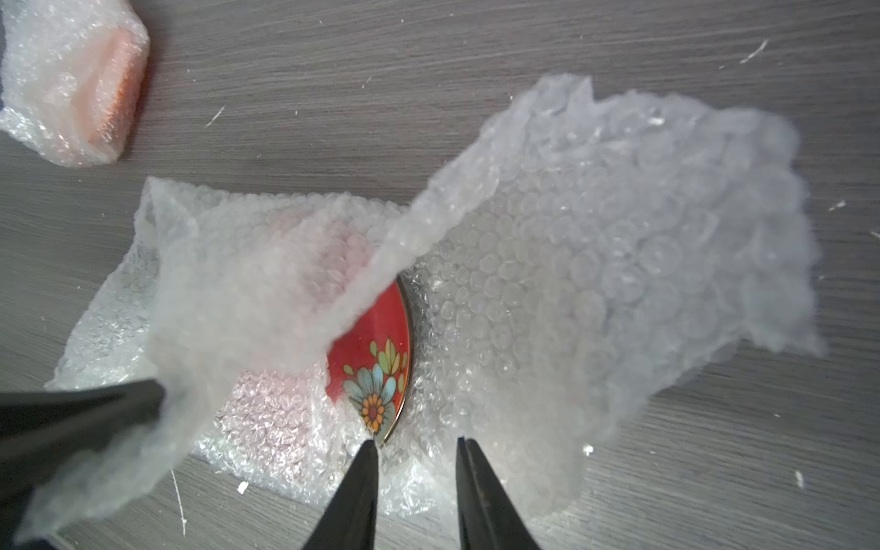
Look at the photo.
gripper tip distance to the plate located at column 376, row 347 - 65 mm
